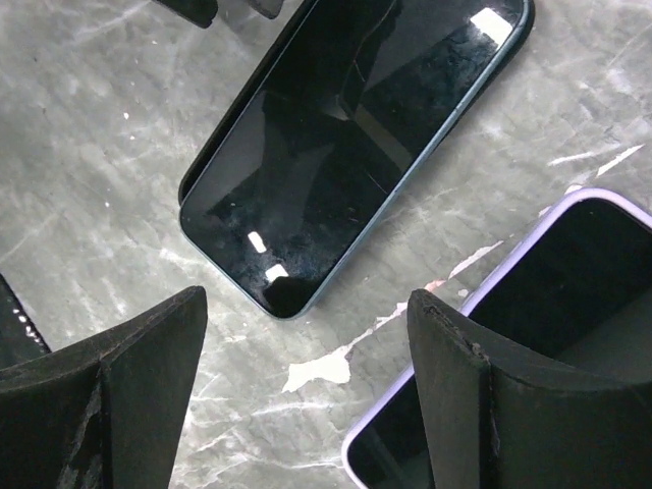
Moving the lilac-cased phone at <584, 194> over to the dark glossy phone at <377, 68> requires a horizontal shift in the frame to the left.
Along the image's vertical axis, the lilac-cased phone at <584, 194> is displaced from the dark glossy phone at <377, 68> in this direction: down.
